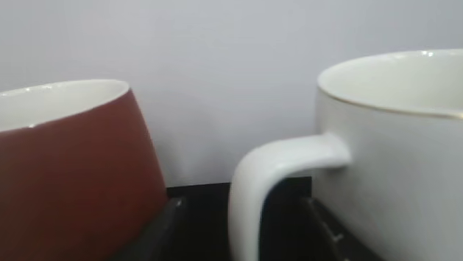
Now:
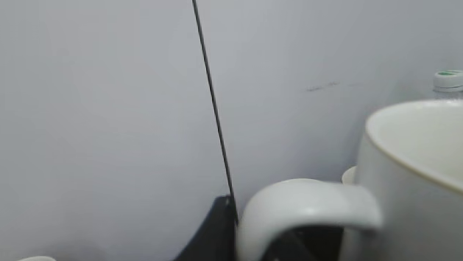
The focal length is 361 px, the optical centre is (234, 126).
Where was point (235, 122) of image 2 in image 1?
out of view
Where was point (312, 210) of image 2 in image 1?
moved
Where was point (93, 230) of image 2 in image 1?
[203, 83]
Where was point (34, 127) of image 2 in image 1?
out of view
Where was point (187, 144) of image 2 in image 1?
out of view
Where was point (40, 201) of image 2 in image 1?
[123, 5]
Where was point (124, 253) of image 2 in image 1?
[248, 139]
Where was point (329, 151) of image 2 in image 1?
out of view
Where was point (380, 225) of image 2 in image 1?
moved
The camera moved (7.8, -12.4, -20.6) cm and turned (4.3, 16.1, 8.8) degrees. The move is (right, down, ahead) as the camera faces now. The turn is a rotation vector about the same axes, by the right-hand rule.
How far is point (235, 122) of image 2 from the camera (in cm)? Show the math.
Same point in image 1: out of view, so can't triangulate
Depth: about 44.4 cm
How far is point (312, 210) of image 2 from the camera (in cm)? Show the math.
Same point in image 1: it moved, so can't triangulate
Depth: about 8.3 cm
